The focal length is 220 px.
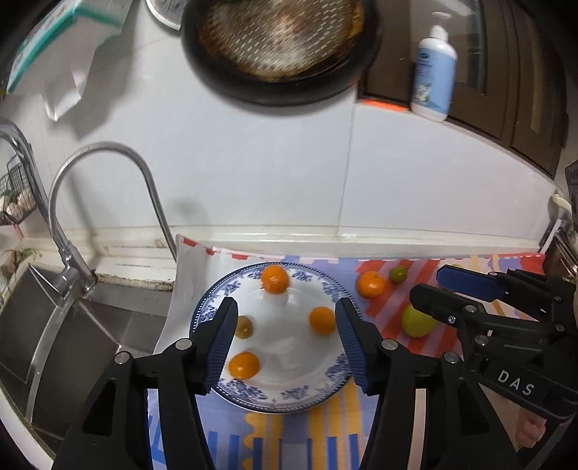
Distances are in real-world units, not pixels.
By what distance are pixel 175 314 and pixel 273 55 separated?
311mm

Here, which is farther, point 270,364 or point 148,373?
point 270,364

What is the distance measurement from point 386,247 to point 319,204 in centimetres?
14.0

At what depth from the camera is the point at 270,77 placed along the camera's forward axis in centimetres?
17.8

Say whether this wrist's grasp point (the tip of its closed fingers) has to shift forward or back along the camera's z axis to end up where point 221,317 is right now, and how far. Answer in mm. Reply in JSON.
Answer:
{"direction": "back", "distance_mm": 31}

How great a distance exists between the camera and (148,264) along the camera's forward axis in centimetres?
36.0

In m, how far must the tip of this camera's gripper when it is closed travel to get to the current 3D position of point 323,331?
0.153

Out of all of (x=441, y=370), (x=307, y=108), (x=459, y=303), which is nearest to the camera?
(x=441, y=370)

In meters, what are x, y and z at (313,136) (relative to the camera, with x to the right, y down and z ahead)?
(0.034, -0.137, 0.253)

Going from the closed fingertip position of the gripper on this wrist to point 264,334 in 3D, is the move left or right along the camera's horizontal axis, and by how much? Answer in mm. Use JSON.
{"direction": "left", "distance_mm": 27}

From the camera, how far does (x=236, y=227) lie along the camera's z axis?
0.347m

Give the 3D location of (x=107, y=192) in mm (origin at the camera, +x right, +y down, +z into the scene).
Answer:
(-323, -97, 297)

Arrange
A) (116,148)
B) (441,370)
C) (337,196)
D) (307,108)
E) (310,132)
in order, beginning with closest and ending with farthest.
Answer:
1. (441,370)
2. (116,148)
3. (307,108)
4. (310,132)
5. (337,196)

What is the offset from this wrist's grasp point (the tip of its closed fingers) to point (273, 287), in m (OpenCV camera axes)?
(-0.017, 0.022, 0.166)

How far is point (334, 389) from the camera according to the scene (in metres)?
0.197

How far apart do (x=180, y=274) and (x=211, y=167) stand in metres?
0.149

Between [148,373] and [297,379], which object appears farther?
[297,379]

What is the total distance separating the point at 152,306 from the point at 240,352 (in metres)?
0.178

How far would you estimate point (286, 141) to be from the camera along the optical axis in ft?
0.850

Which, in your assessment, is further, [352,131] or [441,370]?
[352,131]

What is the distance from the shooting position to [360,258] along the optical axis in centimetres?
36.1

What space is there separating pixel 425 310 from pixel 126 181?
417mm

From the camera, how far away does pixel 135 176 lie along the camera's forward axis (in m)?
0.282

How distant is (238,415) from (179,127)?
1.167ft

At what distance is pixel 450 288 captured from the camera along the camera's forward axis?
0.134m

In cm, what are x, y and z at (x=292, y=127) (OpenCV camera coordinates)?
(0.8, -14.7, 24.7)

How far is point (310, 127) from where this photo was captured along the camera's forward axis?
246 millimetres
